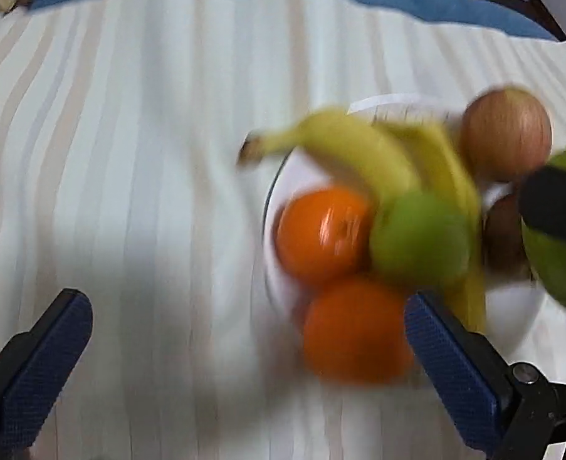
Prompt: Range to the spot at pixel [199, 136]?
Options: 4.4 in | 3.1 in | 8.9 in | 6.2 in
Response: 8.9 in

Prompt: Which one is farther, camera-wise: the spot at pixel [449, 395] or the spot at pixel [59, 243]?
Options: the spot at pixel [59, 243] | the spot at pixel [449, 395]
Response: the spot at pixel [59, 243]

Prompt: Which object has the greater depth, the spot at pixel [526, 273] or the spot at pixel [112, 435]?
Options: the spot at pixel [526, 273] | the spot at pixel [112, 435]
Response: the spot at pixel [526, 273]

Prompt: The spot at pixel [526, 273] to the spot at pixel [410, 145], how far?
Options: 9.0 in | 17.7 in | 4.6 in
Response: 4.6 in

Prompt: Checking: how far is the spot at pixel [410, 145] from my camera right now?
Options: 9.8 in | 4.8 in
Response: 9.8 in

Prompt: Please give distance of the spot at pixel [58, 81] from the spot at pixel [112, 435].
Options: 3.4 in | 9.1 in | 5.6 in
Response: 9.1 in

Prompt: depth from camera for the spot at pixel [58, 81]
Options: 4.2 in | 38.5 in | 18.4 in | 8.8 in
Response: 8.8 in

